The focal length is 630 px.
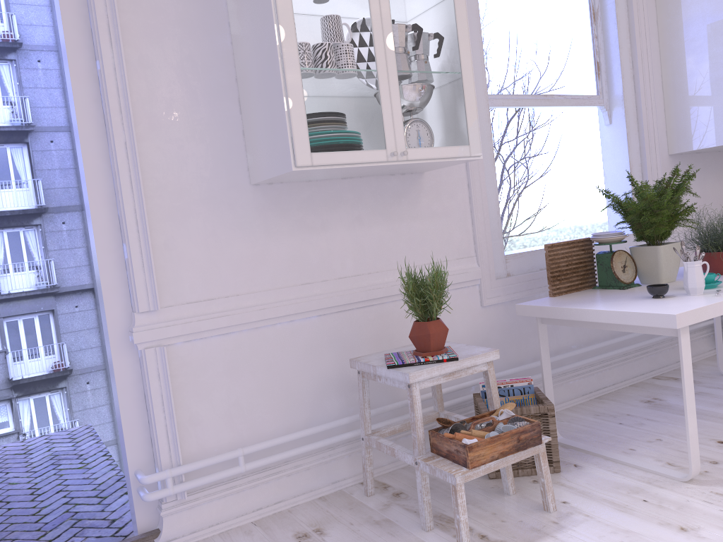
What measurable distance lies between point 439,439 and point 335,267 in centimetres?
85

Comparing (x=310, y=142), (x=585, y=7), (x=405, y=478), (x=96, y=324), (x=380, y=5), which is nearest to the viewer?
(x=310, y=142)

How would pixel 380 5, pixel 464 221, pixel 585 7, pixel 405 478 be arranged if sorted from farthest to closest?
pixel 585 7 > pixel 464 221 > pixel 405 478 > pixel 380 5

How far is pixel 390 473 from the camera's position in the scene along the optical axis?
259 centimetres

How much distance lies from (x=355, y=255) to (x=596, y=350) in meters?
1.58

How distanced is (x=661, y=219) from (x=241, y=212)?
5.81ft

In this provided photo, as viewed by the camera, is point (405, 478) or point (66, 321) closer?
point (405, 478)

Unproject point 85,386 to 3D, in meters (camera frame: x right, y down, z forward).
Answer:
(-2.28, 0.95, 5.16)

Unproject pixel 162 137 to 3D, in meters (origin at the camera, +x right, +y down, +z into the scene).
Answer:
(-0.70, -0.47, 2.21)

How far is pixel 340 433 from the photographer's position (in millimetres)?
2575

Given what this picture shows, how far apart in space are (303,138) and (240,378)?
3.06 ft

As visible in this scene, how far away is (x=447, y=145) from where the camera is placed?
92.9 inches

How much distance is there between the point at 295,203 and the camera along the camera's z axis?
247 cm

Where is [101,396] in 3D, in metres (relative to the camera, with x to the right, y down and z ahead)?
(-2.17, 1.05, 5.23)

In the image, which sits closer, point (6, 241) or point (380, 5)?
point (380, 5)

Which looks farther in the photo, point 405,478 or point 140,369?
point 405,478

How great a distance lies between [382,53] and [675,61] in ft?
7.37

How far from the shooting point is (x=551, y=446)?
2.40 metres

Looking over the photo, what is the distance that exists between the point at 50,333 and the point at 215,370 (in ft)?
11.0

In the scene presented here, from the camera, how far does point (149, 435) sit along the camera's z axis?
2235 millimetres

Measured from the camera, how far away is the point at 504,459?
2007 millimetres

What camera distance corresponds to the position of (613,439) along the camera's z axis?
2676 millimetres

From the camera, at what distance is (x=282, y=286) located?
2.44 m
